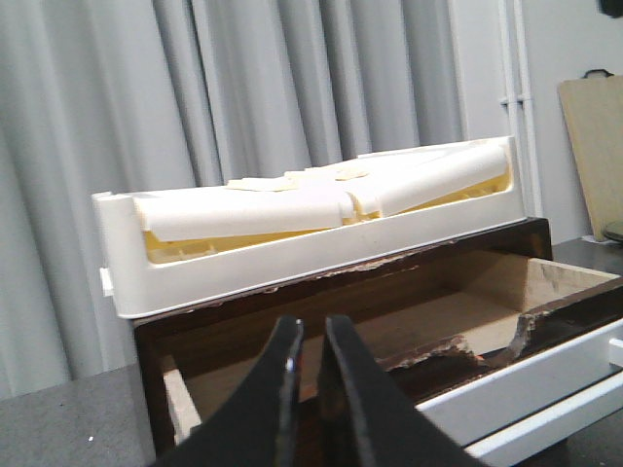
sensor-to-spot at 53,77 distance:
72.9 cm
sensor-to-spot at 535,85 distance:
123.5 cm
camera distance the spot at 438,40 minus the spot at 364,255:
75.9 cm
